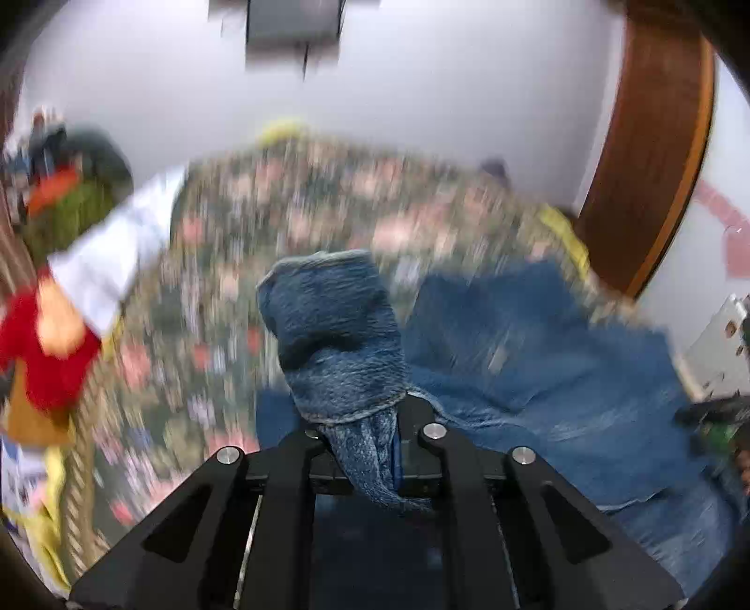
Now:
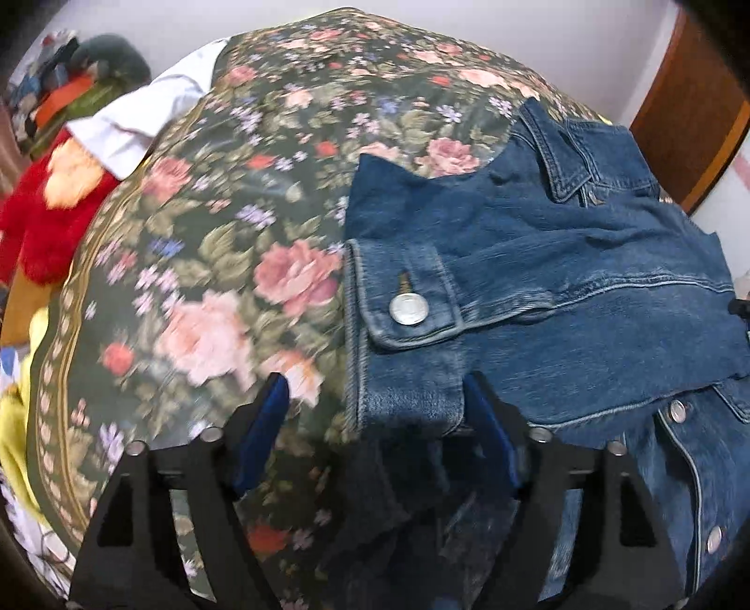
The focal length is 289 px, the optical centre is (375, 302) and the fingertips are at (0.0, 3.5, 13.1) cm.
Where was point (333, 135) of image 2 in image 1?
[258, 325]
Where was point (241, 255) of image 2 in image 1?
[192, 443]
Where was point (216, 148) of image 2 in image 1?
[168, 339]
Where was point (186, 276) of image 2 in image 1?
[157, 461]
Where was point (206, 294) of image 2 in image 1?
[172, 473]
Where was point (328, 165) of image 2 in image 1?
[253, 363]
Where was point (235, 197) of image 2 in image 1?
[184, 391]
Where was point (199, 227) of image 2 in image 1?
[161, 419]
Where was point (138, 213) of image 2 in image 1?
[117, 403]
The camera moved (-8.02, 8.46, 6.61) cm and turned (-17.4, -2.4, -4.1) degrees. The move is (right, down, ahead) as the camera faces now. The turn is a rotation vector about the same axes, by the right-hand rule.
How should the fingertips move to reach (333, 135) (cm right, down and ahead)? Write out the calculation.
Match in image 1: (258, 325)
Lens distortion: too large to triangulate
Estimated depth ~ 23.9 cm
Right of the camera ~ -4.0 cm
Down from the camera ~ -15.8 cm
Offset = (right, down, depth) - fingertips = (-4.0, -15.8, 23.9) - (0.0, 3.5, 13.1) = (-4.0, -19.3, 10.8) cm
Between the fingers? no
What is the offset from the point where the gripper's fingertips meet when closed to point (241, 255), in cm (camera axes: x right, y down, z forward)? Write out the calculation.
Match in image 1: (192, 443)
Lens distortion: too large to triangulate
Estimated depth ~ 17.6 cm
Right of the camera ~ -9.0 cm
Down from the camera ~ -3.1 cm
Offset = (right, down, depth) - fingertips = (-9.0, -3.1, 17.6) - (0.0, 3.5, 13.1) = (-9.0, -6.6, 4.5) cm
Between the fingers? no
